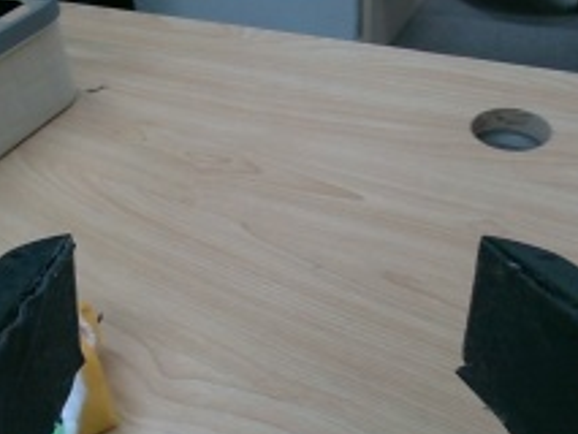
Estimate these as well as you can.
- sensor-to-pixel 4,96 distance (metres): 0.409
- d(the pouch at 93,389, pixel 204,283) (metres): 0.095
- range to pixel 261,20 (metres): 1.602
